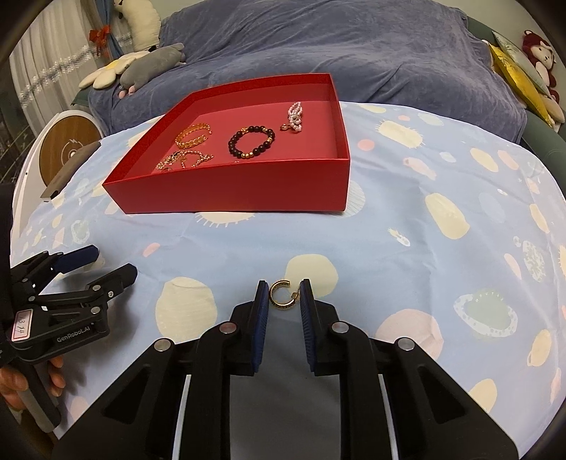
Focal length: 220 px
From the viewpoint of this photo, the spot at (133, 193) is 17 cm away.
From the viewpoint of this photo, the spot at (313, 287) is 14 cm away.
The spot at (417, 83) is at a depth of 52 cm.
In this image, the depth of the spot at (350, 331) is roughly 7 cm.
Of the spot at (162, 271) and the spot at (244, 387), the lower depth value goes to the spot at (244, 387).
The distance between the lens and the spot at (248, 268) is 15 cm.
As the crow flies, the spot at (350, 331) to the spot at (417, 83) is 84 cm.
